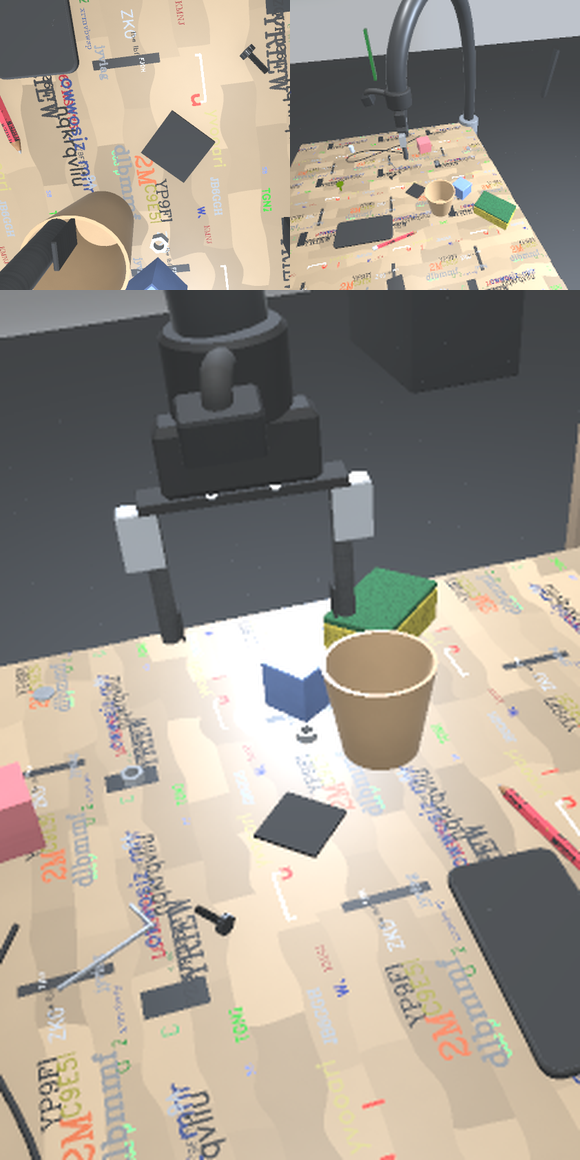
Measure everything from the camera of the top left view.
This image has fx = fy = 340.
Input: My fingers need to get to the cube at (156,286). Left or right, up or down, forward or back, by how much each (cm)?
Output: 3.0 cm left, 12.6 cm down, 13.7 cm forward
Input: Are your fingers closer to the tile at (178,147) or the cup?
Output: the tile
